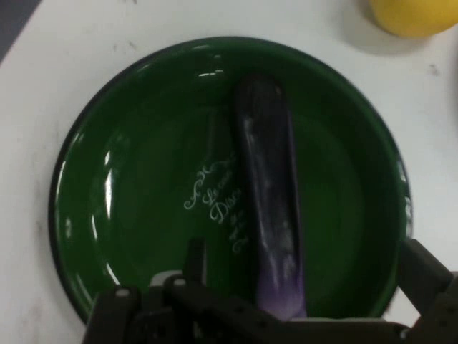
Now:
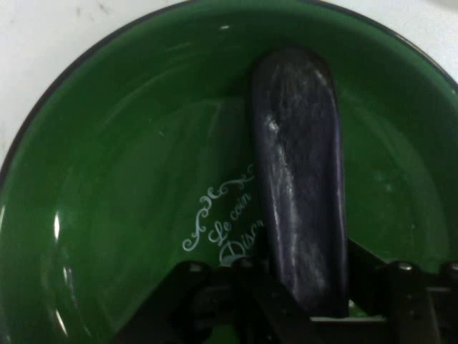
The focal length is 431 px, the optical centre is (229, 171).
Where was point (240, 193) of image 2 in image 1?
[224, 169]
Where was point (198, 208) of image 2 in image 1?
[195, 179]
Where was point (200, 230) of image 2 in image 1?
[197, 194]
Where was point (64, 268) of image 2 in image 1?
[99, 218]
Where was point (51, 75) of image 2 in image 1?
[93, 87]
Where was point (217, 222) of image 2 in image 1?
[208, 189]
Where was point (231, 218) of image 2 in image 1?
[218, 187]
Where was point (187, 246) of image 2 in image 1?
[187, 205]
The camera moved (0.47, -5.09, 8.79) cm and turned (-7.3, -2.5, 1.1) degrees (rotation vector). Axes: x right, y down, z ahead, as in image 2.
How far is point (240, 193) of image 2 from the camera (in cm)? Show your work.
In image 1: (224, 169)
Lens distortion: small
With the camera's turn undone = (224, 169) rotated by (7.3, 2.5, -1.1) degrees = (242, 114)
Disparity in y = 114 − 193 = -79 px
Pixels from centre = 114 − 171 = -57 px
Depth = (focal length × move down − pixels from centre × move ahead) ÷ disparity = (431 × (-5.09) − (-57) × 8.79) ÷ (-79) = (-2193.79 − (-501.03)) ÷ (-79) = -1692.76 ÷ (-79) = 21.4 cm
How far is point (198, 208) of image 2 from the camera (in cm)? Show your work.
In image 1: (195, 179)
Lens distortion: small
With the camera's turn undone = (195, 179) rotated by (7.3, 2.5, -1.1) degrees = (213, 124)
Disparity in y = 124 − 208 = -84 px
Pixels from centre = 124 − 171 = -47 px
Depth = (focal length × move down − pixels from centre × move ahead) ÷ disparity = (431 × (-5.09) − (-47) × 8.79) ÷ (-84) = (-2193.79 − (-413.13)) ÷ (-84) = -1780.66 ÷ (-84) = 21.2 cm
